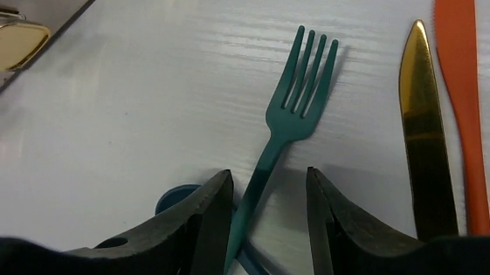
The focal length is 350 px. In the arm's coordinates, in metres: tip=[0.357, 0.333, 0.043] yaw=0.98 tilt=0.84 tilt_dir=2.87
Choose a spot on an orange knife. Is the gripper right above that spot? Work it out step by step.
Orange knife: at (461, 70)
Spot straight below the gripper: (278, 172)
Offset right in the picture ≈ 0.075 m
Offset up in the picture ≈ 0.043 m
Picture right, in the arm's axes = (cos(yaw), sin(yaw)) = (cos(0.98), sin(0.98)) = (0.557, 0.830)
Picture up, in the arm's axes = (-sin(yaw), cos(yaw)) = (-0.830, 0.557)
Move = offset right × picture right + offset up × picture up = 0.075 × (0.557, 0.830) + 0.043 × (-0.830, 0.557) = (0.006, 0.086) m
Target = tip + move = (0.357, 0.333) + (0.006, 0.086) = (0.363, 0.419) m
Distance to move = √(0.006² + 0.086²) = 0.086 m
Lined up (within 0.02 m)? 0.086 ≥ 0.02, so no
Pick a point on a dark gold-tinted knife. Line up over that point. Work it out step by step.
Dark gold-tinted knife: at (424, 140)
Spot straight below the gripper: (278, 172)
Offset right in the picture ≈ 0.062 m
Offset up in the picture ≈ 0.017 m
Picture right, in the arm's axes = (cos(yaw), sin(yaw)) = (cos(0.98), sin(0.98)) = (0.557, 0.830)
Picture up, in the arm's axes = (-sin(yaw), cos(yaw)) = (-0.830, 0.557)
Move = offset right × picture right + offset up × picture up = 0.062 × (0.557, 0.830) + 0.017 × (-0.830, 0.557) = (0.020, 0.061) m
Target = tip + move = (0.357, 0.333) + (0.020, 0.061) = (0.377, 0.394) m
Distance to move = √(0.020² + 0.061²) = 0.064 m
Lined up to begin with (within 0.02 m)? 0.064 ≥ 0.02, so no
